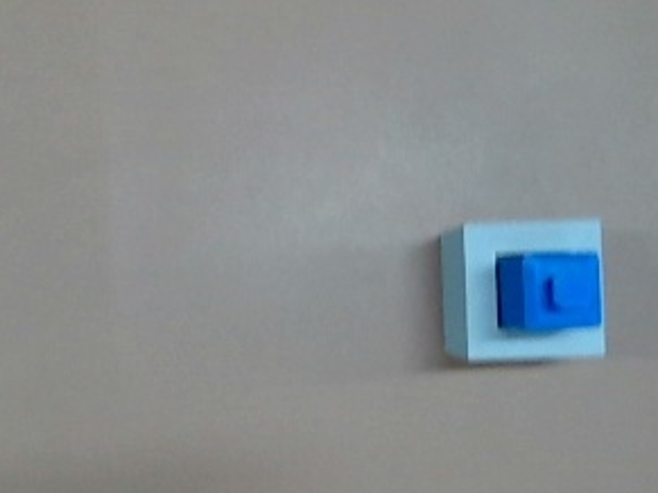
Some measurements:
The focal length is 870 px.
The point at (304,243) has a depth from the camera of six hundred sixty-two millimetres.
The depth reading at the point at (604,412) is six hundred seventy-two millimetres.
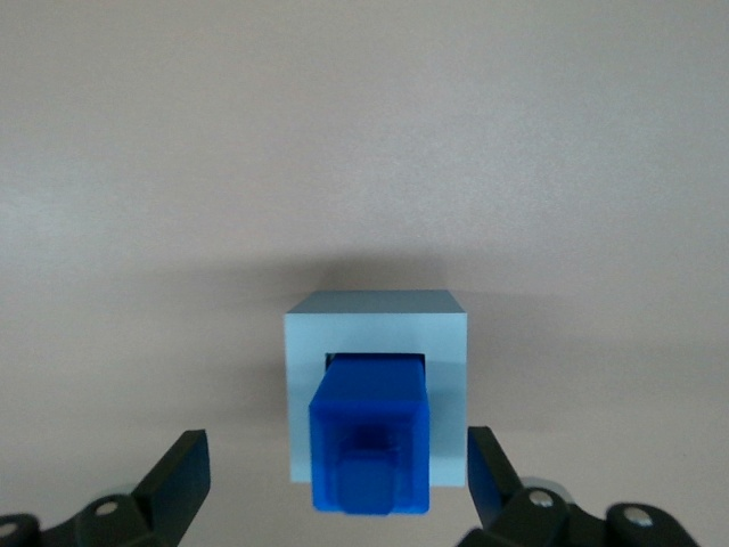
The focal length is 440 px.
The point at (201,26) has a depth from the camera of two hundred eighty millimetres.
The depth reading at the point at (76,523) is ninety-two millimetres.
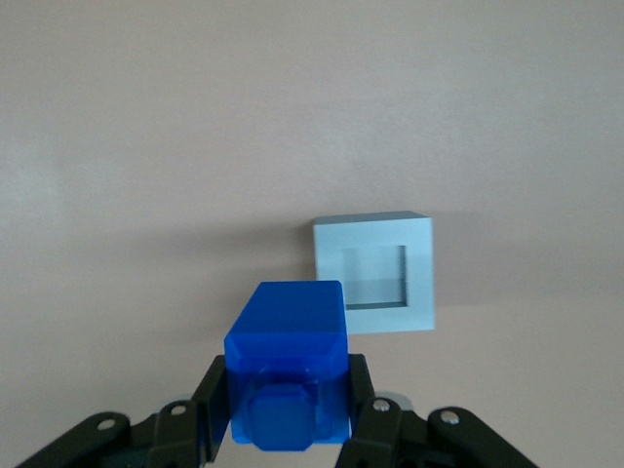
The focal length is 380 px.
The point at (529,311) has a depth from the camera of three hundred seventy-seven millimetres.
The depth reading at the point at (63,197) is three hundred sixty-nine millimetres.
